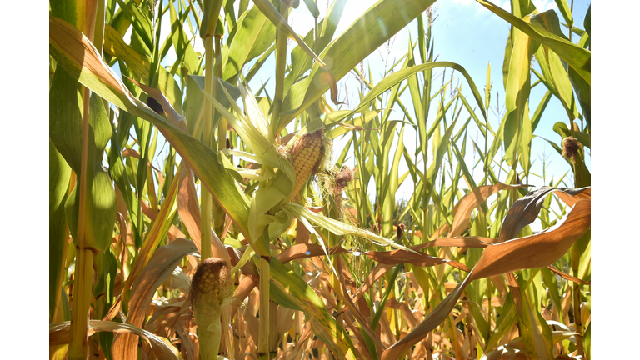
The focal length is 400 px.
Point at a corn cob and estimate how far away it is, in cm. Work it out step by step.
Pixel: (306, 157)
Edge pixels: (287, 202), (317, 130)
Apparent size = √((317 - 287)² + (202 - 130)²) = 78 px
True size ≈ 13.1 cm
Depth = focal length × true size / apparent size = 400 × 13.1 / 78 = 67.2 cm
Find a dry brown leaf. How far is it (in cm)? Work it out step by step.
Pixel: (535, 246)
Edge pixels: (471, 277), (590, 219)
Apparent size = √((590 - 471)² + (277 - 219)²) = 132 px
True size ≈ 21.8 cm
Depth = focal length × true size / apparent size = 400 × 21.8 / 132 = 66.1 cm
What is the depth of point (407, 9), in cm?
62.0
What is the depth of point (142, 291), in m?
0.82
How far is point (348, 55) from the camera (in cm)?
65.7
